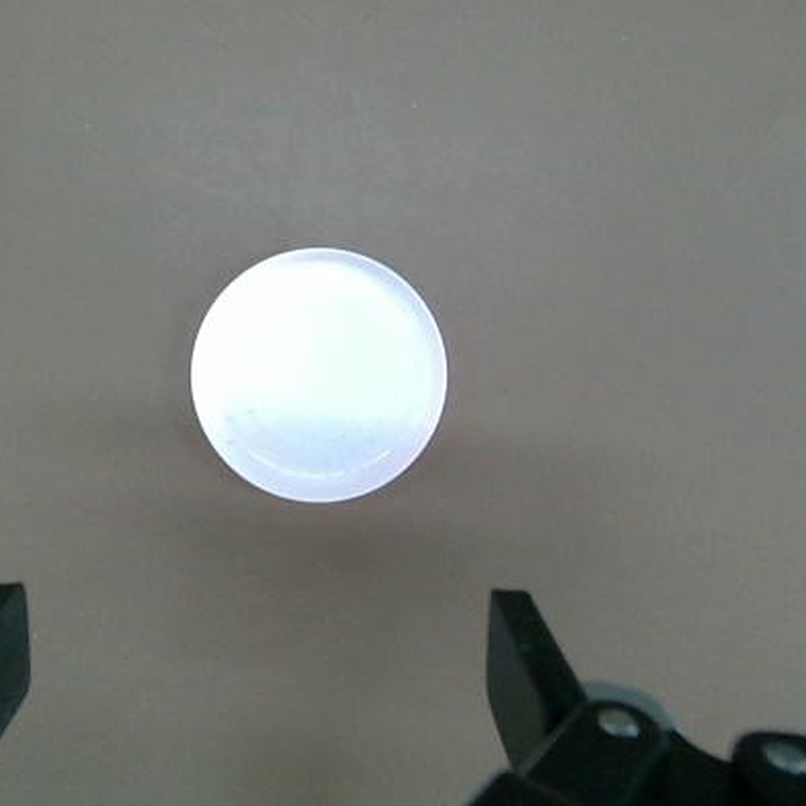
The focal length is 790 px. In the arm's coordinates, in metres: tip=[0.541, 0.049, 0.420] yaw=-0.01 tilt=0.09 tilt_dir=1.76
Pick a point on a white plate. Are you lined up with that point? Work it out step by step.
White plate: pixel (319, 368)
Going straight down, the gripper lands at: (308, 385)
Error right in the picture ≈ 0.009 m
Error up in the picture ≈ 0.013 m
Picture right, in the arm's axes = (cos(yaw), sin(yaw)) = (cos(-0.01), sin(-0.01)) = (1.000, -0.010)
Picture up, in the arm's axes = (-sin(yaw), cos(yaw)) = (0.010, 1.000)
Move = error right · picture right + error up · picture up = 0.009 · (1.000, -0.010) + 0.013 · (0.010, 1.000) = (0.009, 0.013) m
New position = tip + move = (0.541, 0.049) + (0.009, 0.013) = (0.550, 0.062) m
Distance to move = √(0.009² + 0.013²) = 0.016 m
Lined up (within 0.02 m)? 0.016 < 0.02, so yes
